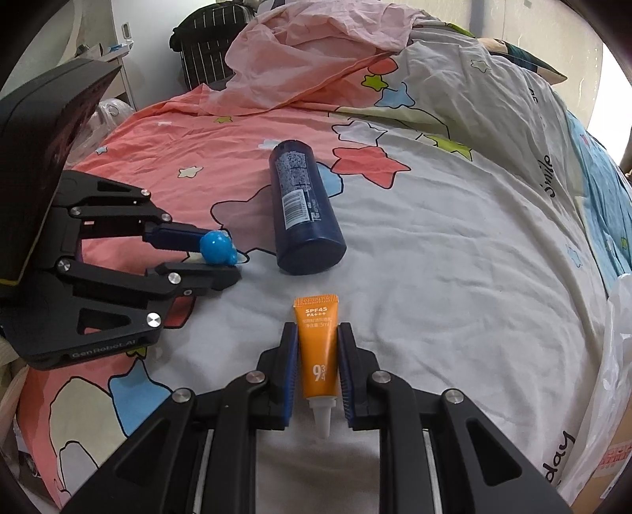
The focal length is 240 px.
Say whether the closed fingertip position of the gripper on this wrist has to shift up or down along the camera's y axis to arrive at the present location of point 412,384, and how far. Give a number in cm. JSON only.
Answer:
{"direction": "down", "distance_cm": 2.3}

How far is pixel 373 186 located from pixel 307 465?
0.212 meters

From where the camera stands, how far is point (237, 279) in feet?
0.494

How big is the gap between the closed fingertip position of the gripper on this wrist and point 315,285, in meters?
0.034

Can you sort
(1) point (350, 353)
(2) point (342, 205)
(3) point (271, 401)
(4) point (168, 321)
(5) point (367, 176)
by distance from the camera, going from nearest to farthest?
1. (3) point (271, 401)
2. (1) point (350, 353)
3. (4) point (168, 321)
4. (2) point (342, 205)
5. (5) point (367, 176)

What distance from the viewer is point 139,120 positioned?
34.0 centimetres

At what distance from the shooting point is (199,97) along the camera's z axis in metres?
0.399

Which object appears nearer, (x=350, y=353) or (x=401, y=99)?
(x=350, y=353)

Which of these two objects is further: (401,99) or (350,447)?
(401,99)

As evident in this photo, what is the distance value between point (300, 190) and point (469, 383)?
160mm

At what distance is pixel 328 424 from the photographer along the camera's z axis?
0.097 m

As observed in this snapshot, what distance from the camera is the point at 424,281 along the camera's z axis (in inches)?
5.80

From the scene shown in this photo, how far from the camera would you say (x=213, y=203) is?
199 mm

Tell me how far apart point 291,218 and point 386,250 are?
2.69 inches

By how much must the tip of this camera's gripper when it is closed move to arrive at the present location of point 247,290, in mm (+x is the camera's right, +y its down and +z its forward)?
(-44, -24, 18)

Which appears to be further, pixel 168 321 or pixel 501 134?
pixel 501 134

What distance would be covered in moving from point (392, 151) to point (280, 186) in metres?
0.152

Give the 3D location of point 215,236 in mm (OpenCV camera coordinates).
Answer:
(-59, -20, 133)

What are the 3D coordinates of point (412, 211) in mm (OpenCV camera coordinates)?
(79, -49, 185)

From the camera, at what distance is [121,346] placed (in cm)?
7.5

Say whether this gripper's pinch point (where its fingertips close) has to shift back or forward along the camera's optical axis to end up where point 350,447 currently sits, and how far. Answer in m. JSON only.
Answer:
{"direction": "back", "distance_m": 0.039}

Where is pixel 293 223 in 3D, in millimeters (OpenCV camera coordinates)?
(-13, -27, 140)

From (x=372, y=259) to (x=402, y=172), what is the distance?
0.117m

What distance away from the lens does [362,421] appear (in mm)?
66

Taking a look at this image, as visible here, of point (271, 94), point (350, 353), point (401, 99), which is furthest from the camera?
point (271, 94)

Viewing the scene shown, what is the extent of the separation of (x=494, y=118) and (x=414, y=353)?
0.327 meters

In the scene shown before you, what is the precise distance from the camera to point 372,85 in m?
0.287
